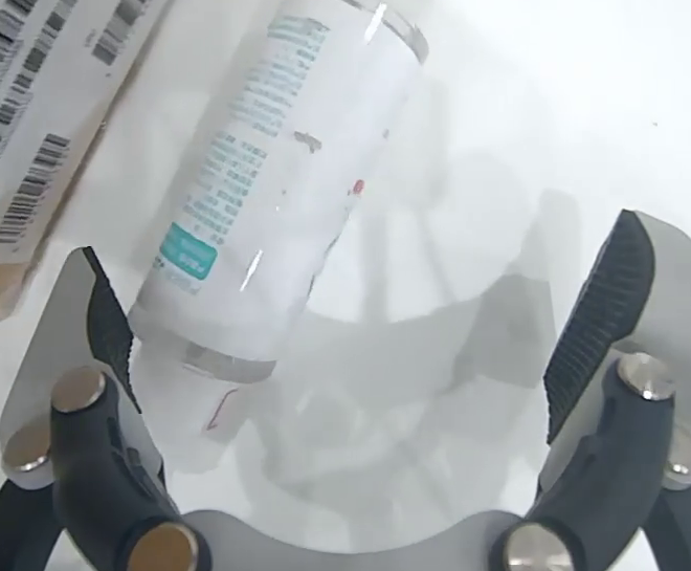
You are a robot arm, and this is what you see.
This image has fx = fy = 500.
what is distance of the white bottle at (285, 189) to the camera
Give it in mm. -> About 122 millimetres
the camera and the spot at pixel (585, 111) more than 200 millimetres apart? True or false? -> False
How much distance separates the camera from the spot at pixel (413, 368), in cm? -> About 16 centimetres
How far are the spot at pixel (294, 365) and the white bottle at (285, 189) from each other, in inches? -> About 2 inches
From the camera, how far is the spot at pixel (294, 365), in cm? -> About 16 centimetres
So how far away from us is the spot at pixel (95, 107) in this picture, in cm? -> About 15 centimetres
